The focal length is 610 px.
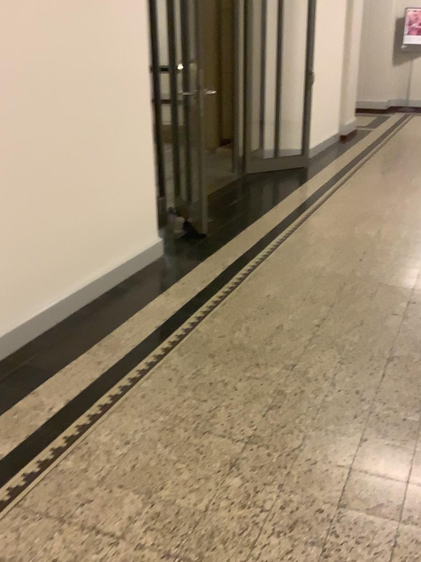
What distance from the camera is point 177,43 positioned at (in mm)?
4127

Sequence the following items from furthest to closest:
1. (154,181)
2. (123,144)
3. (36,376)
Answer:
1. (154,181)
2. (123,144)
3. (36,376)

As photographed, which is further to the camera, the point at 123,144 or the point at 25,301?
the point at 123,144

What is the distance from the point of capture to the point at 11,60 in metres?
2.81

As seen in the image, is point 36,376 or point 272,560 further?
point 36,376

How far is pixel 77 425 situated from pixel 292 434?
86cm

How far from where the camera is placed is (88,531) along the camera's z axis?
193 cm

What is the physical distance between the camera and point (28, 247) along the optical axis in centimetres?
310

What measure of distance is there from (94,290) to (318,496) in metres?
2.05

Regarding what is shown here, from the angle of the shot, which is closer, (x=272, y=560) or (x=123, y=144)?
(x=272, y=560)

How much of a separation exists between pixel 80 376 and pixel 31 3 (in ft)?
5.66

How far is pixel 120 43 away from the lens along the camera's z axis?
3564 millimetres

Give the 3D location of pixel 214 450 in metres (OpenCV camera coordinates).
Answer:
(0.02, 0.64, 2.30)

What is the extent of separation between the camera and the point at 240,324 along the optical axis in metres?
3.31

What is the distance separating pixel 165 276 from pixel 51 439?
1758 millimetres

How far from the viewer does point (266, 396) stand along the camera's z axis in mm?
2645

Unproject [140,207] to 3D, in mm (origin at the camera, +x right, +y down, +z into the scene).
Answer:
(-462, -484, 4065)

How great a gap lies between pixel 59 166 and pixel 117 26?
0.92 metres

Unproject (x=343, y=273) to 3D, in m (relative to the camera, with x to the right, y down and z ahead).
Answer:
(0.87, -0.05, 3.95)

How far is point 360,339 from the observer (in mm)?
3124

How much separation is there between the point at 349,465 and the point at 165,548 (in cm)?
74

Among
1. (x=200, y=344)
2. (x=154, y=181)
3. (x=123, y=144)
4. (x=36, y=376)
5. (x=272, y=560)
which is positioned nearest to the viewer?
(x=272, y=560)

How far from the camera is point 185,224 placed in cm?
469
